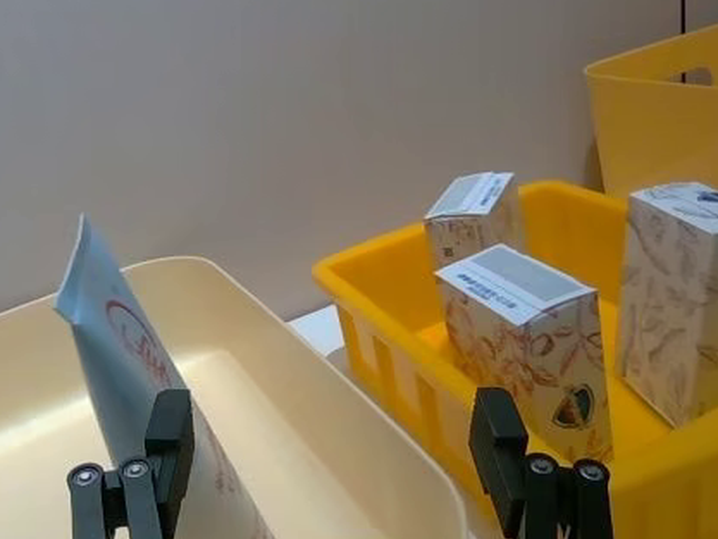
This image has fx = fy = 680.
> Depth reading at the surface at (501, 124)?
53.9 cm.
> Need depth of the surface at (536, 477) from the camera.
15.7 cm.
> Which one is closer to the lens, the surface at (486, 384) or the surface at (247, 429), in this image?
The surface at (486, 384).
